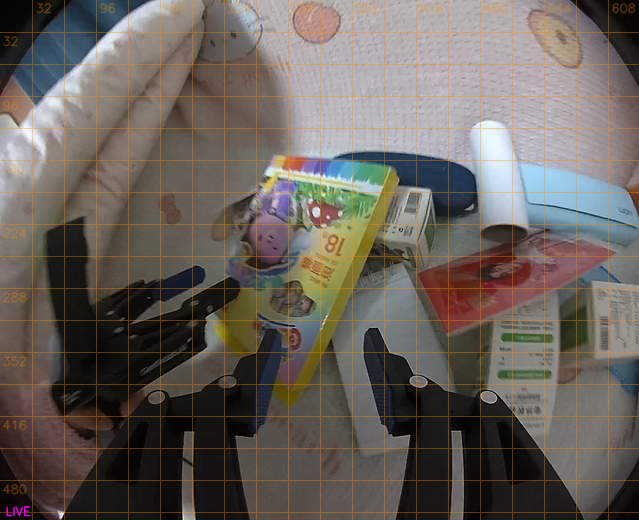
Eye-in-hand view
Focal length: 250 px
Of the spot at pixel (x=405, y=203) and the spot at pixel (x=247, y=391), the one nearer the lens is the spot at pixel (x=247, y=391).
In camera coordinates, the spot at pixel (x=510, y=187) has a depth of 0.119 m.
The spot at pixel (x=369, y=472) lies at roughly 0.115 m from the camera.
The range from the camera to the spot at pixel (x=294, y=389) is 0.145 m.
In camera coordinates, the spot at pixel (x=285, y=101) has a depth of 0.225 m.
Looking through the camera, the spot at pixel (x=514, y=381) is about 0.083 m away.
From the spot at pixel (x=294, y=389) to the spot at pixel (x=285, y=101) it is 0.276 m.
